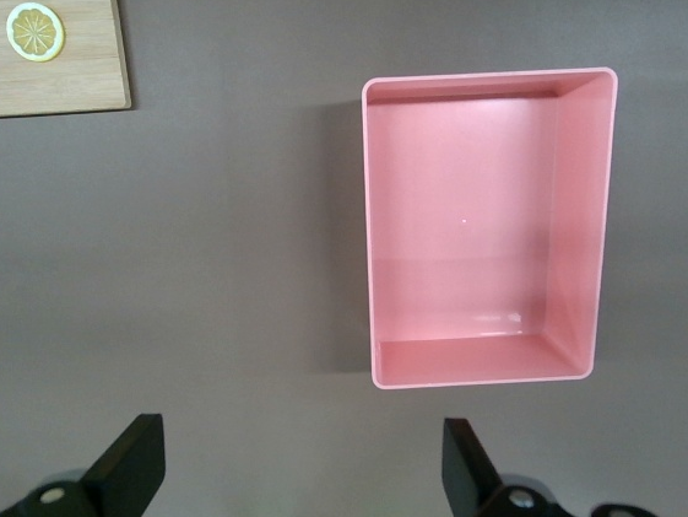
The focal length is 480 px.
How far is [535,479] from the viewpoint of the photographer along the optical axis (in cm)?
67.2

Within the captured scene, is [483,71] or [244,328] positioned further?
[244,328]

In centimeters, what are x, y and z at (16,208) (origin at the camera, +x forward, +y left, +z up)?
(56.6, 39.7, 6.1)

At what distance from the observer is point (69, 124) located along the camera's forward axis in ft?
1.781

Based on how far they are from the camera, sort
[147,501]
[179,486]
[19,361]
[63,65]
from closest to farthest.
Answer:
[147,501] < [63,65] < [19,361] < [179,486]

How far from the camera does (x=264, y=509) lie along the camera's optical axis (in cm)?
67.9

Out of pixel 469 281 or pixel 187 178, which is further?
pixel 469 281

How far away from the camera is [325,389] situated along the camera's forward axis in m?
0.633

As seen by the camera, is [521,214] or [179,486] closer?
[521,214]

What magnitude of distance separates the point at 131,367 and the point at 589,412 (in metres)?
0.617

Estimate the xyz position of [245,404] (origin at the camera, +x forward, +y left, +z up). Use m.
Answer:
(0.636, 0.132, -0.196)

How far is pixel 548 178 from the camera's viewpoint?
0.567 metres

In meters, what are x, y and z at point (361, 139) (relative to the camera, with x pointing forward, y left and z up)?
(0.552, -0.020, 0.139)

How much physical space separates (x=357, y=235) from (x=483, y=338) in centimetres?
21.2

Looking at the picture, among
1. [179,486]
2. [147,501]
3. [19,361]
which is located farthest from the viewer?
[179,486]

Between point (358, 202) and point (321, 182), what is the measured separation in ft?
0.163

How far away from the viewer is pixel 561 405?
0.643 metres

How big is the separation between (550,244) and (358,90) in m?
0.299

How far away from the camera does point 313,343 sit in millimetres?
616

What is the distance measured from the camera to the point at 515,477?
2.197 ft

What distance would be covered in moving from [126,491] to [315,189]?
467mm

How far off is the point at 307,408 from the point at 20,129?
0.491 meters

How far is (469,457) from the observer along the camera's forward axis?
4.84 inches
